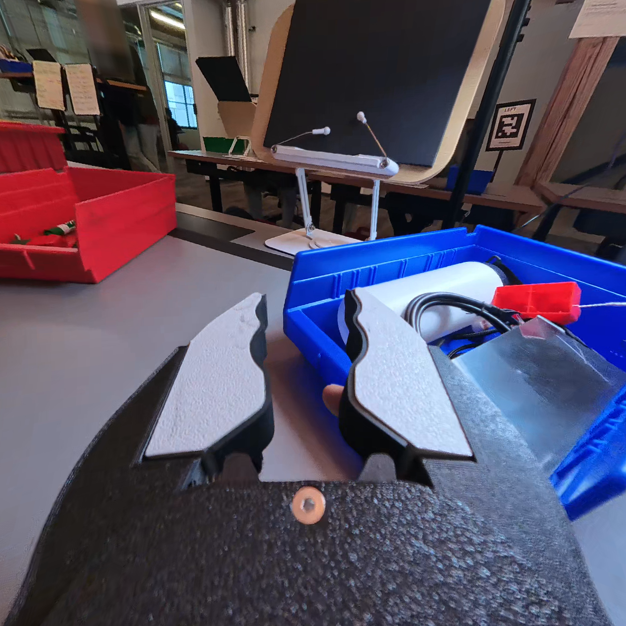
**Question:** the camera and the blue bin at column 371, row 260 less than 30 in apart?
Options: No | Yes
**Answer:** Yes

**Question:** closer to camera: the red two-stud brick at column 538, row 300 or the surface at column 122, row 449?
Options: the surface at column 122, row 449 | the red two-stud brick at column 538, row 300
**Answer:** the surface at column 122, row 449

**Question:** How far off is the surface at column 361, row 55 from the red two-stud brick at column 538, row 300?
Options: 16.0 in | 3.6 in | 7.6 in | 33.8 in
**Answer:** 16.0 in

